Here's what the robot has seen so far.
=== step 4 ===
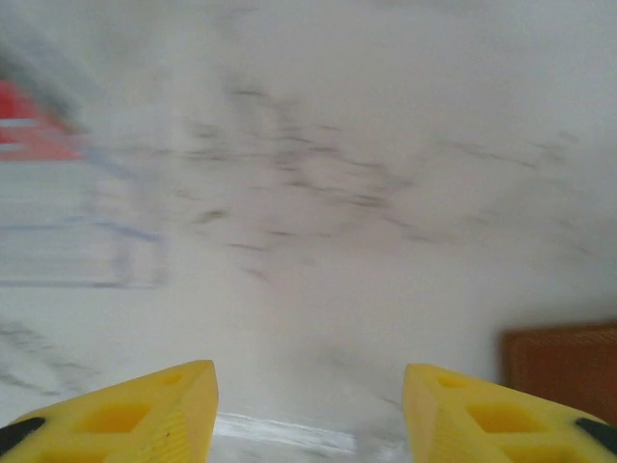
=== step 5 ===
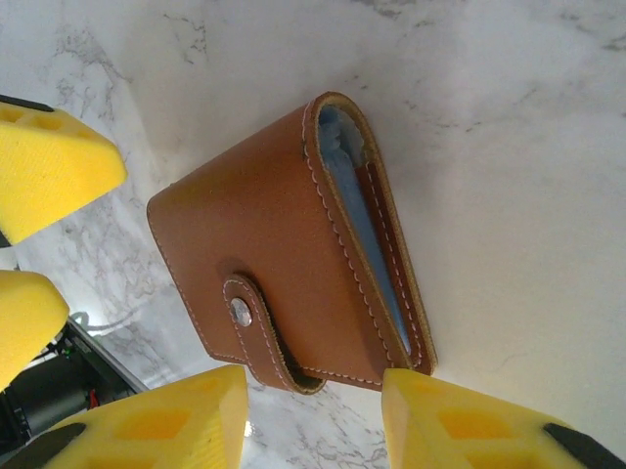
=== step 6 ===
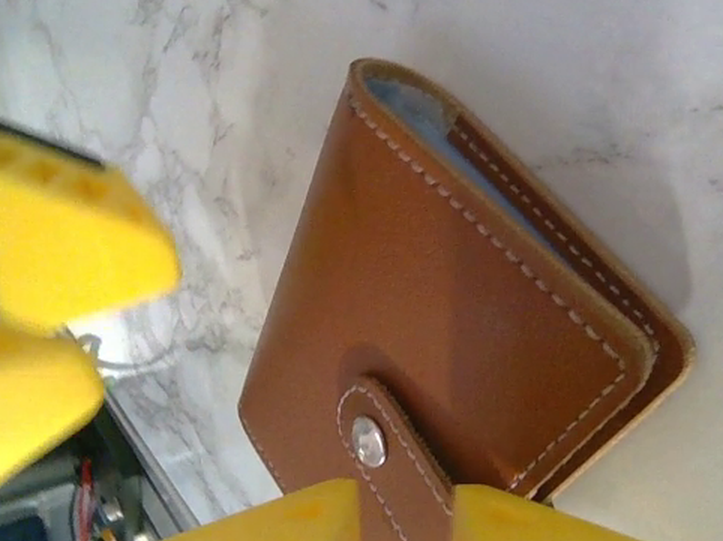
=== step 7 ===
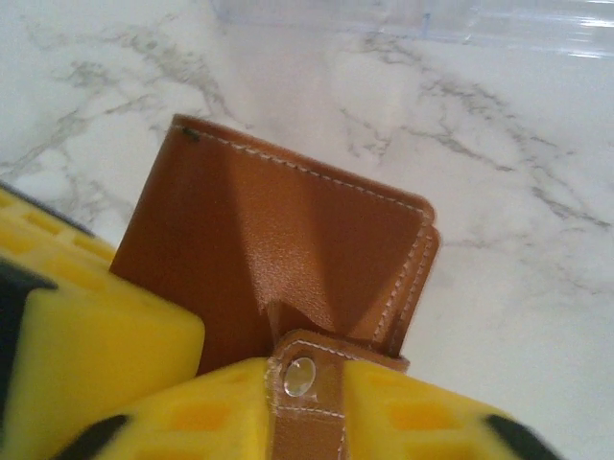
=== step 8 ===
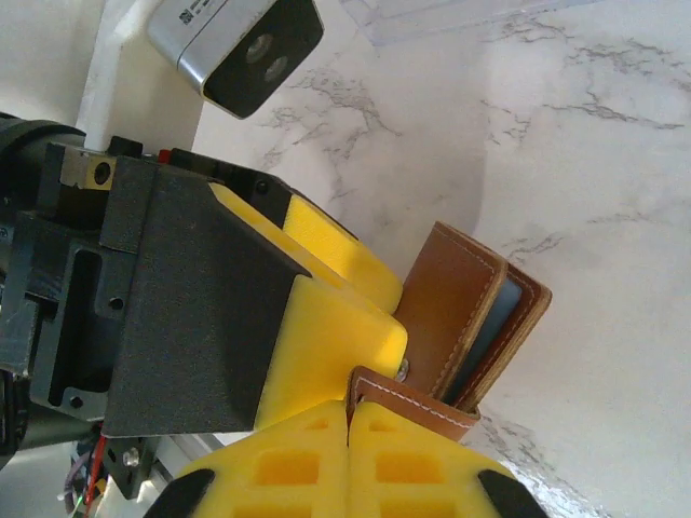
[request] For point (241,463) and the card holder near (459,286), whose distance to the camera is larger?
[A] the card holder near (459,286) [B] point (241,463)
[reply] [A]
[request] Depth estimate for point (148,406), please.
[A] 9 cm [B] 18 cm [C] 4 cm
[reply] [A]
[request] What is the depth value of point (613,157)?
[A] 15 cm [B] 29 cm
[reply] [A]
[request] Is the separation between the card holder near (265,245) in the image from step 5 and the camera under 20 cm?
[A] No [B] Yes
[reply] [B]
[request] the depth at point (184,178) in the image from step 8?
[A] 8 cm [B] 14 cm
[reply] [A]
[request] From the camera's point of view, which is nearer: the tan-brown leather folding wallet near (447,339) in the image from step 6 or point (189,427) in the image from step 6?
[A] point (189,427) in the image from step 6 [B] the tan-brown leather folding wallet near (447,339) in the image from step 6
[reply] [B]
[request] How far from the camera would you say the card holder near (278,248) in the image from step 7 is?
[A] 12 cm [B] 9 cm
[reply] [B]
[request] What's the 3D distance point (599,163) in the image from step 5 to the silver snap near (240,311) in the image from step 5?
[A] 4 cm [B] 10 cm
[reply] [B]
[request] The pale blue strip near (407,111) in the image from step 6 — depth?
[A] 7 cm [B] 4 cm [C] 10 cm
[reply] [C]
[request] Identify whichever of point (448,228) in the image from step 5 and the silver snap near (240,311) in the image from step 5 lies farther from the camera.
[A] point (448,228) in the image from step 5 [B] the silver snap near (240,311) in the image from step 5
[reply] [B]
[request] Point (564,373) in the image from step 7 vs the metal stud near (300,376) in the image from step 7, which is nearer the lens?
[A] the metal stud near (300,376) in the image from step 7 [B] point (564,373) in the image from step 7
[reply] [A]
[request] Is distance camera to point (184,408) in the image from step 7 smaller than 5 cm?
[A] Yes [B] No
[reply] [B]
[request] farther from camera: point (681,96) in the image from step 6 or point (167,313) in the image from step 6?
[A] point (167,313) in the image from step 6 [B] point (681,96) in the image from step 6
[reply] [A]
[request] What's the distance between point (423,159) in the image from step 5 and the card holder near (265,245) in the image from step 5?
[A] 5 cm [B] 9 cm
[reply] [A]
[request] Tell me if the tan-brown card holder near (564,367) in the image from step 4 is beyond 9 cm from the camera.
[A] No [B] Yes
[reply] [B]
